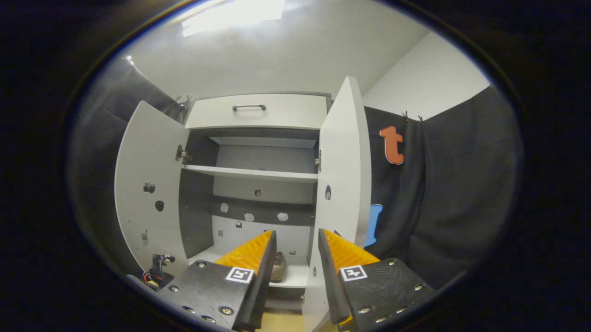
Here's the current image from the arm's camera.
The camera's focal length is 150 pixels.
What's the depth of the spot at pixel (413, 137) in this frame? [inches] Answer in JSON.
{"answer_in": 29.1}
What's the depth of the spot at pixel (337, 149) in this frame? [inches] Answer in JSON.
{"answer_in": 9.4}
What's the depth of the spot at pixel (307, 263) in this frame? [inches] Answer in JSON.
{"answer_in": 22.1}
What's the depth of the spot at pixel (274, 87) in this frame? [inches] Answer in JSON.
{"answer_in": 76.3}
What's the depth of the spot at pixel (347, 243) in this frame? [inches] Answer in JSON.
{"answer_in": 4.2}
What's the depth of the spot at pixel (362, 188) in this frame? [inches] Answer in JSON.
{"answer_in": 5.7}
Estimate the distance from the camera to the spot at pixel (226, 189). [inches] Answer in JSON.
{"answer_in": 25.7}
